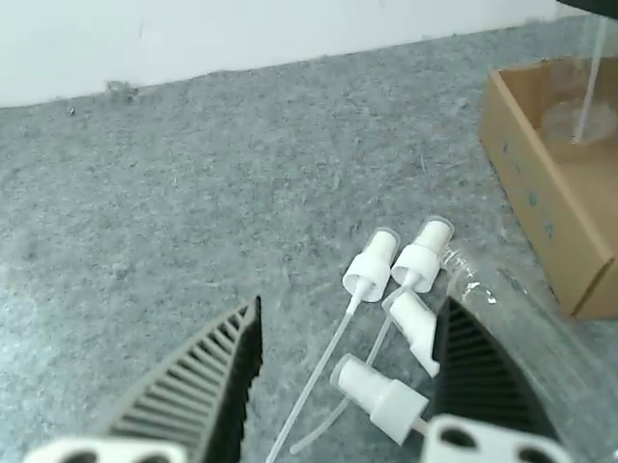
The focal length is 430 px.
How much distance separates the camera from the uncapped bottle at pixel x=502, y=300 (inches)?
The camera's distance to the uncapped bottle at pixel x=502, y=300 comes out to 9.3 in.

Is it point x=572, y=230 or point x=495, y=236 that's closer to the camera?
In the depth comparison of point x=572, y=230 and point x=495, y=236, the closer one is point x=572, y=230.

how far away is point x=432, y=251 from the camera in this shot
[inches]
Point x=432, y=251 is at a depth of 9.6 in.

